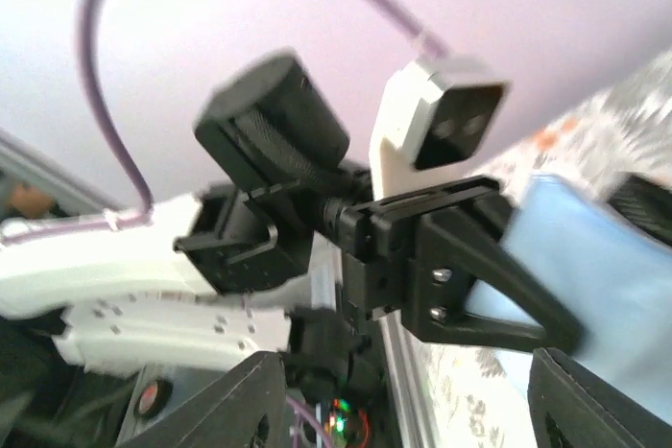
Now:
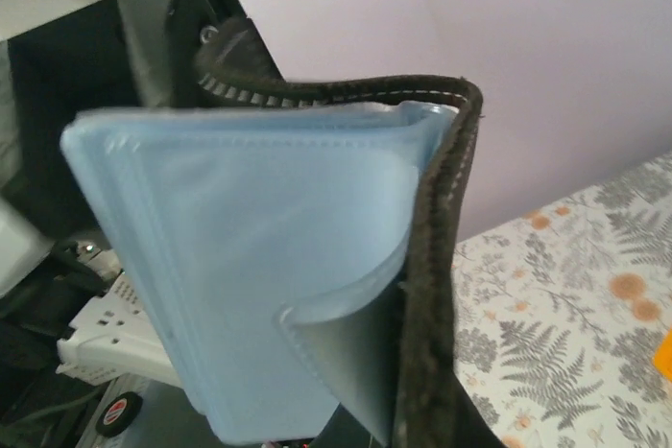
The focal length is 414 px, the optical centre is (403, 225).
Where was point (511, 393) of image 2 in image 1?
hidden
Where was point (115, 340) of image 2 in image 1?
[116, 331]
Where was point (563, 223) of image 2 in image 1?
[572, 137]
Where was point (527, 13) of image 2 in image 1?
out of view
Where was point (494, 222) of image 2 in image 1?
[497, 150]
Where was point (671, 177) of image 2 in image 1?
out of view
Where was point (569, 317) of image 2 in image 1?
hidden
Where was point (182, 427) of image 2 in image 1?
hidden
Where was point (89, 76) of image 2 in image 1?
moved
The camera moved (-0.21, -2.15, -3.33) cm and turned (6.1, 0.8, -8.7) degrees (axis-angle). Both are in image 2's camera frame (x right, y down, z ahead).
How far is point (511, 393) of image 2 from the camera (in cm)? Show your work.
Match in image 1: hidden, so can't triangulate
Depth ≈ 47.2 cm
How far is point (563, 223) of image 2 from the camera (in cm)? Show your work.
Match in image 1: (572, 137)
Lens distortion: small
With the camera's turn undone = (572, 137) rotated by (-6.1, -0.8, 8.7) degrees = (571, 208)
Disparity in y = 208 - 223 = -15 px
Pixels from centre = 208 - 225 = -17 px
Depth = (focal length × move down - pixels from centre × move ahead) / disparity = (414 × (-2.15) - (-17) × (-3.33)) / (-15) = (-890.1 - 56.61) / (-15) = -946.71 / (-15) = 63.1 cm
